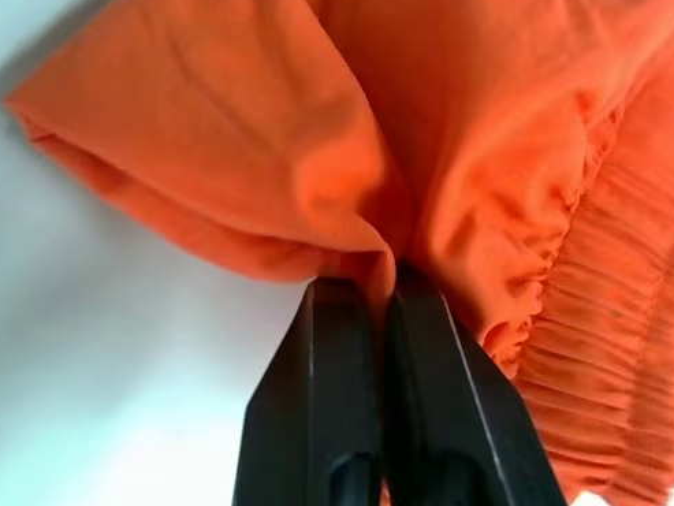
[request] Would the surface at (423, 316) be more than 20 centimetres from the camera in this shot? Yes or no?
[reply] no
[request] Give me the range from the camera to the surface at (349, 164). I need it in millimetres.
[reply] 84 millimetres
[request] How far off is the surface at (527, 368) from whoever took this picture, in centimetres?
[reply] 11.1 centimetres
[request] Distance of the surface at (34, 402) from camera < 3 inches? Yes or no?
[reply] no
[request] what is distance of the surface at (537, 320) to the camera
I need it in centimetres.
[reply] 11.2 centimetres
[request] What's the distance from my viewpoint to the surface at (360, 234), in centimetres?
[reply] 7.9 centimetres
